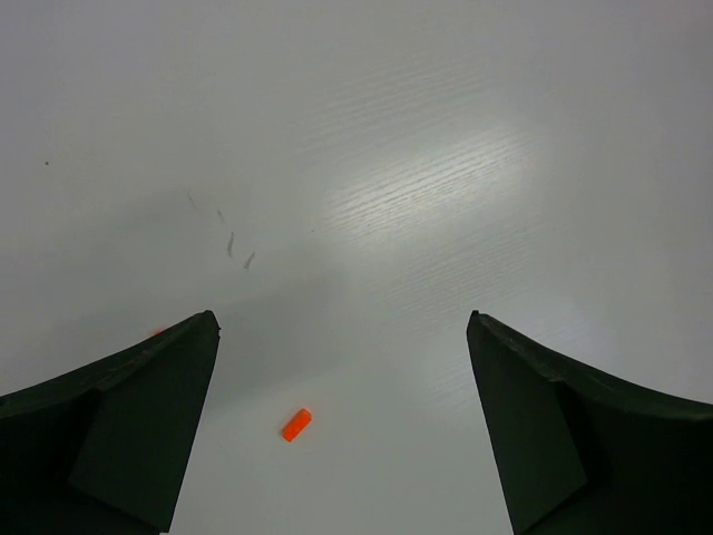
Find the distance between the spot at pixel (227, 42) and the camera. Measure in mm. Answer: 293 mm
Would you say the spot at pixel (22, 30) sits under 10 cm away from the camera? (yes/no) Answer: no
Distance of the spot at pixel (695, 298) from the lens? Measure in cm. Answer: 37.2 cm
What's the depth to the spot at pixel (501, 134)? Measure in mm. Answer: 330 mm
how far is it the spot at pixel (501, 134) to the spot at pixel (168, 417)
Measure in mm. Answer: 302 mm
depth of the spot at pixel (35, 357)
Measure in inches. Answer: 11.5 in
